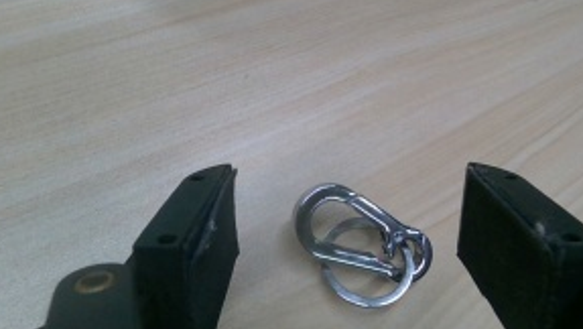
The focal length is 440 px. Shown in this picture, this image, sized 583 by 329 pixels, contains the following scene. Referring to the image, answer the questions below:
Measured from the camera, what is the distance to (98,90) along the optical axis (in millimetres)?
145

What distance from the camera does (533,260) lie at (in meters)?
0.072

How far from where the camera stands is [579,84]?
0.704ft

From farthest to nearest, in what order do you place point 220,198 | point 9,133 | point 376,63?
point 376,63, point 9,133, point 220,198

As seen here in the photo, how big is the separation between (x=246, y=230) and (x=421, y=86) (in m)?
0.098

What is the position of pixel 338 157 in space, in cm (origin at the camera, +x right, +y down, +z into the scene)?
(1.7, -0.3, 15.9)

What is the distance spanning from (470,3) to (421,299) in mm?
151

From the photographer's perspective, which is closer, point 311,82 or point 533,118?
point 311,82

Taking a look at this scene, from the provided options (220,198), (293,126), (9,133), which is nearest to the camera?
(220,198)

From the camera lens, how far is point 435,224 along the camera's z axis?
0.521 ft

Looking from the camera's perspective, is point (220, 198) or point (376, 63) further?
point (376, 63)

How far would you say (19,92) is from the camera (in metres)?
0.137

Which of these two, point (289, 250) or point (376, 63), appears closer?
point (289, 250)

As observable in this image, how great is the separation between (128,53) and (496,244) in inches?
5.09

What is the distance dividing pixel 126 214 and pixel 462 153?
0.416 feet

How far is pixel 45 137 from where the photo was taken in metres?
0.134

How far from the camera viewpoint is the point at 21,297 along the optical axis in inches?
4.57

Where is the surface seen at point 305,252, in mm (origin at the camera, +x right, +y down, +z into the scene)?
(5, 28, 141)

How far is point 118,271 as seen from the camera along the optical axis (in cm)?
7.0

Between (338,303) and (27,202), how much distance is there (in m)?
0.095

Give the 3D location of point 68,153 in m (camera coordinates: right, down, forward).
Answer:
(-0.067, -0.003, 0.134)

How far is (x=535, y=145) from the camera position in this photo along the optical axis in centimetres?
18.9

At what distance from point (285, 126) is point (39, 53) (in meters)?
0.083
